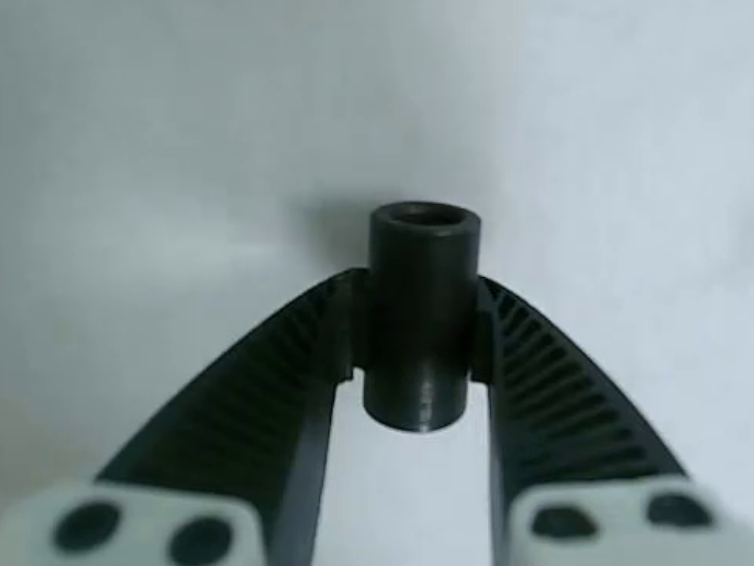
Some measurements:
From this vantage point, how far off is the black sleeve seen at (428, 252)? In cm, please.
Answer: approximately 11.4 cm
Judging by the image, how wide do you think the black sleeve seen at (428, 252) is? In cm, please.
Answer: approximately 2.2 cm
